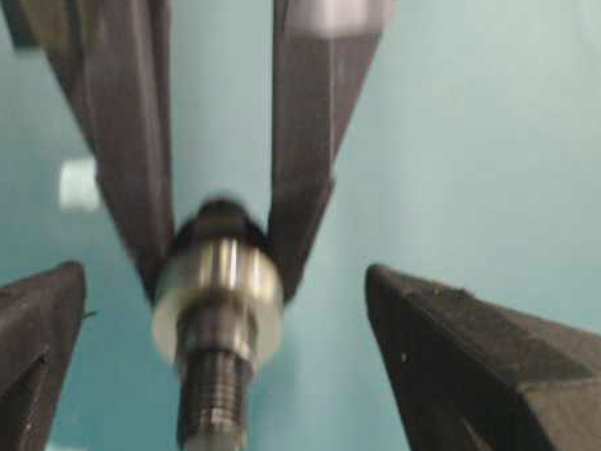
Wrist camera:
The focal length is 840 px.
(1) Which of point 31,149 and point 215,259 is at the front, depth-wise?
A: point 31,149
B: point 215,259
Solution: B
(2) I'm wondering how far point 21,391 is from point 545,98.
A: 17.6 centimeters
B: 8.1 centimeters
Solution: A
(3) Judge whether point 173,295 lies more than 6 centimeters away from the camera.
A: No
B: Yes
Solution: B
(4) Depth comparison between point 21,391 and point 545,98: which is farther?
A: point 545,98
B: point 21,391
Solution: A
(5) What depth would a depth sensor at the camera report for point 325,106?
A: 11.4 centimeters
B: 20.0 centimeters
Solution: A
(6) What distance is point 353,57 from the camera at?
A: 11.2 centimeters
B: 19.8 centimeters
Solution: A
